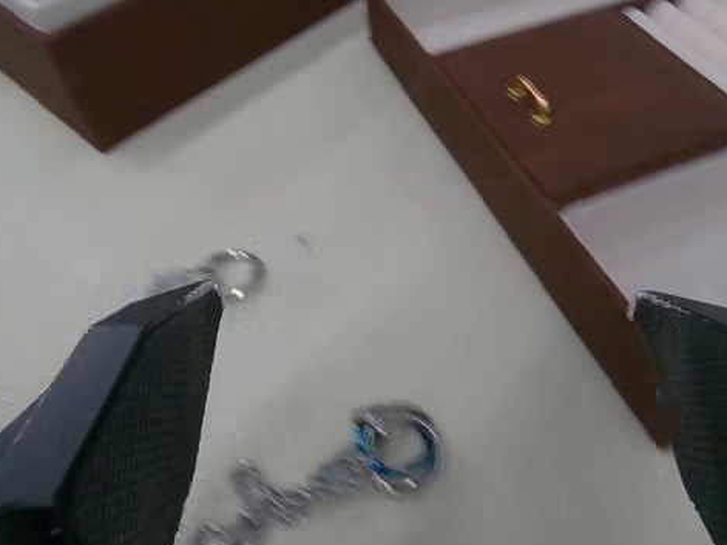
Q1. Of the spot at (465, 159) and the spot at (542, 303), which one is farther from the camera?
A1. The spot at (465, 159).

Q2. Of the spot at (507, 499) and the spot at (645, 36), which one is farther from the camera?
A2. The spot at (645, 36).

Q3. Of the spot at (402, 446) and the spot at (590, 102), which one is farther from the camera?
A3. The spot at (590, 102).

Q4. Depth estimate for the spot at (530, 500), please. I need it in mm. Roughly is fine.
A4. 143 millimetres.

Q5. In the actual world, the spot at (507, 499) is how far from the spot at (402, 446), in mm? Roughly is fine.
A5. 28 millimetres.

